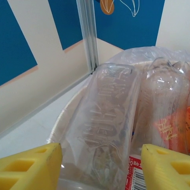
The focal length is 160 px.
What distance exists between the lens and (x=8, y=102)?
527 millimetres

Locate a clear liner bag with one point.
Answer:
(147, 53)

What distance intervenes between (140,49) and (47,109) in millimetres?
434

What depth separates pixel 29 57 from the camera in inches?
19.76

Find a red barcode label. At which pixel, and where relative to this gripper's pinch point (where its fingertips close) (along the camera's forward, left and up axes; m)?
(135, 174), offset (0.062, -0.038, -0.047)

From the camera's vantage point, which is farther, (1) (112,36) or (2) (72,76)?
(2) (72,76)

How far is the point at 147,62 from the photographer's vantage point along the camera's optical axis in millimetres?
223

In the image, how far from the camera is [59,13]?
49.6 cm

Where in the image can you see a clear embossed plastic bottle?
[106, 115]

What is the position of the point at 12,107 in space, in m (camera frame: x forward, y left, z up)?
(0.550, 0.287, -0.042)

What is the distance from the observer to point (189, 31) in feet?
1.150

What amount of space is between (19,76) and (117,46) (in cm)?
34.9

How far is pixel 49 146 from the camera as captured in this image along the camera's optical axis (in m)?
0.085

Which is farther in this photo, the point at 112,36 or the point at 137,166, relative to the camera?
the point at 112,36

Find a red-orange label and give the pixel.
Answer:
(170,131)

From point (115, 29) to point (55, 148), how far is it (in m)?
0.511

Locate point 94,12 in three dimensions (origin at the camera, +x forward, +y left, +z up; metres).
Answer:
(0.545, 0.000, 0.289)

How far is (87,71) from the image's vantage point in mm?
736

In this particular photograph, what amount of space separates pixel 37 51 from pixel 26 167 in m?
0.497

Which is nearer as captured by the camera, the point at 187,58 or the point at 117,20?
the point at 187,58

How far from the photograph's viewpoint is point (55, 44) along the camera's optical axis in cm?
54.4
